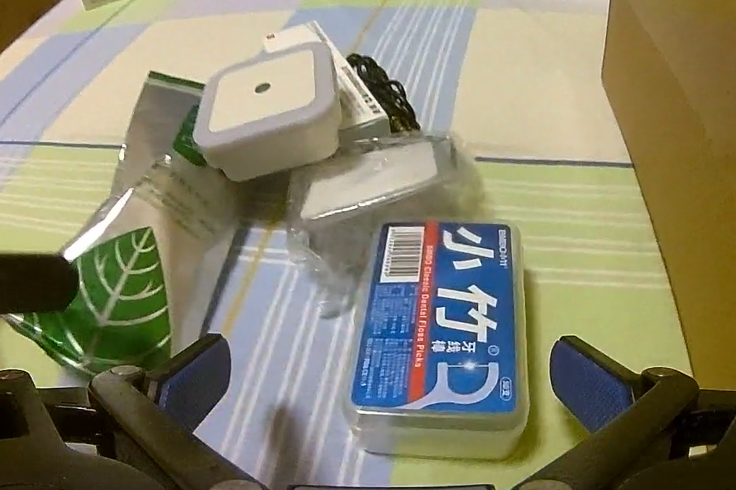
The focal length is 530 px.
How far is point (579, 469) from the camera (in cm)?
6.1
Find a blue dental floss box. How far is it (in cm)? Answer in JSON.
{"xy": [441, 334], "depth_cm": 16.0}
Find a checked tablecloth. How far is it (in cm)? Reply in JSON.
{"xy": [39, 94], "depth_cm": 37.3}
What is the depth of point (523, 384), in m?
0.147
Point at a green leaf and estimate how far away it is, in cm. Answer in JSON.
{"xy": [138, 242], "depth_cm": 19.0}
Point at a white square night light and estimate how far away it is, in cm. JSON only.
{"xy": [268, 111], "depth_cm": 21.6}
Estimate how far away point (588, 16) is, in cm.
36.1
